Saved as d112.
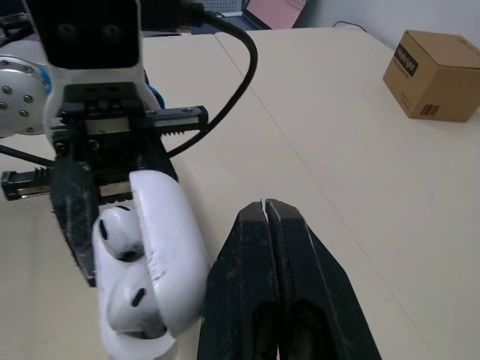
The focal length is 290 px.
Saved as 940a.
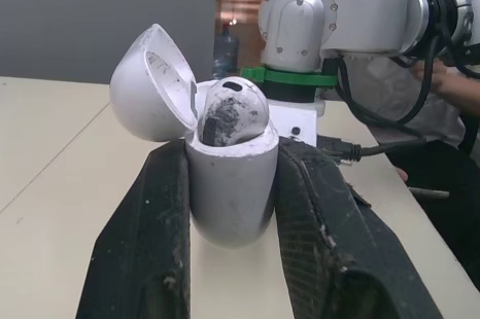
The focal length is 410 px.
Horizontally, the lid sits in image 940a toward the left.
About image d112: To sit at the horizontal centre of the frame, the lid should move left.
